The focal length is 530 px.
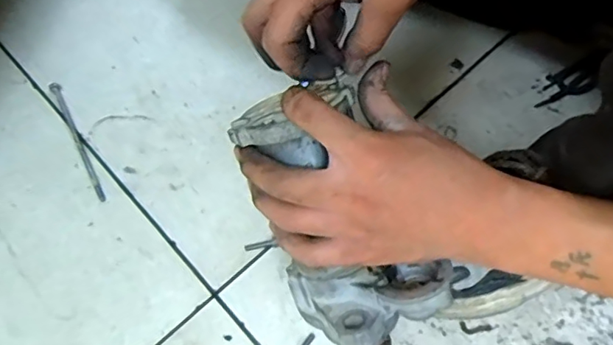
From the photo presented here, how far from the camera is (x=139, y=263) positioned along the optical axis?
0.450m

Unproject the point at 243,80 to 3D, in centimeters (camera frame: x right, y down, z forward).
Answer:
(-6.1, -8.9, 51.6)

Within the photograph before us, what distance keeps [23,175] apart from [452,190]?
1.226ft

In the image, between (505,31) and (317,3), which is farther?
(505,31)

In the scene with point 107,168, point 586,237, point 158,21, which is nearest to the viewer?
point 586,237

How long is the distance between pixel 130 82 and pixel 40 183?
123mm

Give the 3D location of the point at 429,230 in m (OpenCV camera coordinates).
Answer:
(0.068, 0.032, 0.292)

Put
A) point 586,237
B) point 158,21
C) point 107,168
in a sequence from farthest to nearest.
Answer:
1. point 158,21
2. point 107,168
3. point 586,237

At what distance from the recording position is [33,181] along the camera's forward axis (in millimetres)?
468

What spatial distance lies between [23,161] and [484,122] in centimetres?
42.4

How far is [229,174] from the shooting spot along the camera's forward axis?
1.568 ft

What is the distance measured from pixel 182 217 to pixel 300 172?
19.8 centimetres

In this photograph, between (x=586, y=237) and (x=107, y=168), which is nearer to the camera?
(x=586, y=237)

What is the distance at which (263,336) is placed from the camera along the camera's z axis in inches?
16.85

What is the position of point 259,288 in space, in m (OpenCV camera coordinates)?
(-0.039, 0.096, 0.443)

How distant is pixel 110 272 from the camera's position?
1.462ft

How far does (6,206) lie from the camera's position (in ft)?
1.509

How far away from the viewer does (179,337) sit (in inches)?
16.82

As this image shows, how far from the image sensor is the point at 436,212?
0.287 m

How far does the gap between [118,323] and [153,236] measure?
0.249 ft

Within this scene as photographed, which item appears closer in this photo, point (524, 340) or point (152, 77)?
point (524, 340)

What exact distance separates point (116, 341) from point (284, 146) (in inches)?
9.13

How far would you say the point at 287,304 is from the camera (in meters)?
0.437
